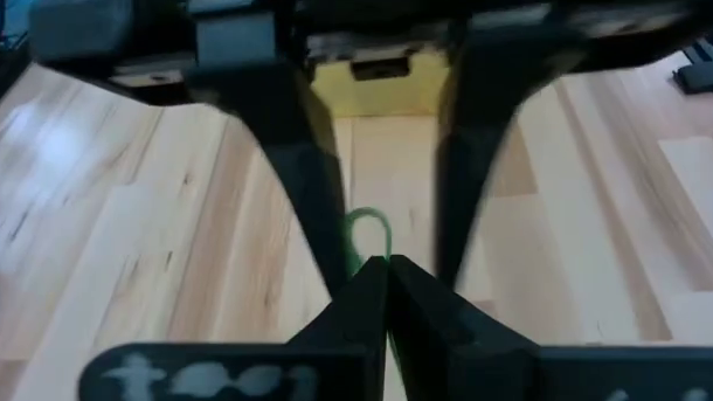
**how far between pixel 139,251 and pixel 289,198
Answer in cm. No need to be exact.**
Roughly 24 cm in a straight line.

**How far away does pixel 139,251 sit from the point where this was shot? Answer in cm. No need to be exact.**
29 cm.

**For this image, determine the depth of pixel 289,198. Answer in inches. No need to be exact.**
Approximately 4 in.

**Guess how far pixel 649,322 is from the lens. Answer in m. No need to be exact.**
0.20 m from the camera.

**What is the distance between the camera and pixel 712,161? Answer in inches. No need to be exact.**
It's about 10 in away.

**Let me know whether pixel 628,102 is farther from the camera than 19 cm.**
yes

